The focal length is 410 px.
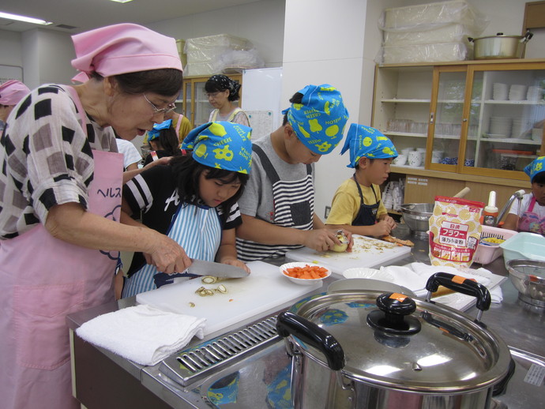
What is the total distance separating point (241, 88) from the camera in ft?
18.2

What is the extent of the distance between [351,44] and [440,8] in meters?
0.83

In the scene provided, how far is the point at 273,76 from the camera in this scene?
15.8ft

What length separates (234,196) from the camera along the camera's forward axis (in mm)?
1451

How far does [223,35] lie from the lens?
5445mm

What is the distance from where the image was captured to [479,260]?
1630mm

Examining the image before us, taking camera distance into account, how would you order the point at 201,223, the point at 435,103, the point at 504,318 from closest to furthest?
1. the point at 504,318
2. the point at 201,223
3. the point at 435,103

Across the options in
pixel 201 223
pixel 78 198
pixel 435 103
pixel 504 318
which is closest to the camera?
pixel 78 198

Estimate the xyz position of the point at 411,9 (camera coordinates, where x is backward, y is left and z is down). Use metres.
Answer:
(-3.84, -1.32, -1.85)

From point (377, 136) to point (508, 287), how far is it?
1.09 meters

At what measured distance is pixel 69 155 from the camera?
97cm

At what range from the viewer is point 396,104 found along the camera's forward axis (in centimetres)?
445

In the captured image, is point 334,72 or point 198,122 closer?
point 334,72

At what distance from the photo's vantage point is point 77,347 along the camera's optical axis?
3.16 feet

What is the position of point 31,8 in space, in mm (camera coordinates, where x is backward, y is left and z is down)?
(-6473, 3839, -3123)

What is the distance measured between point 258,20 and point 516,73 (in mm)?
3583

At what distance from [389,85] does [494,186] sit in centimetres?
150

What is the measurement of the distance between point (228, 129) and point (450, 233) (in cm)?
86

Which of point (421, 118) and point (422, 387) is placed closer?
point (422, 387)

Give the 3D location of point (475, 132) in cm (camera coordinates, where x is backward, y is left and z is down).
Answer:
(-381, -190, -68)

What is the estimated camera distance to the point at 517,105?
146 inches

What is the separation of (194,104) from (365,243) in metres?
5.04

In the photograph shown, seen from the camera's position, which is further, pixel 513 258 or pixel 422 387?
pixel 513 258
